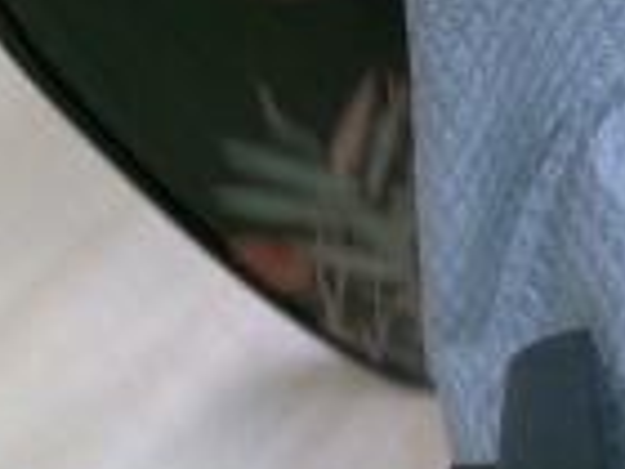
### What's the z-distance of the spot at pixel column 368, row 20 from the camera? Report lengths in cm.
About 12.5 cm

### From the camera's point of view, is the spot at pixel column 136, row 163 or the spot at pixel column 149, row 381 farther away?
The spot at pixel column 149, row 381

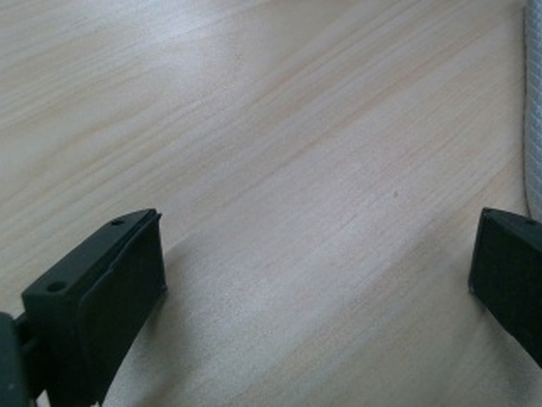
### What's the z-distance of the spot at pixel column 210, row 306 from the camera? Report lengths in cm.
About 10.2 cm

### From the camera's point of view, is the spot at pixel column 127, row 362 or the spot at pixel column 332, row 111 farther away?
The spot at pixel column 332, row 111

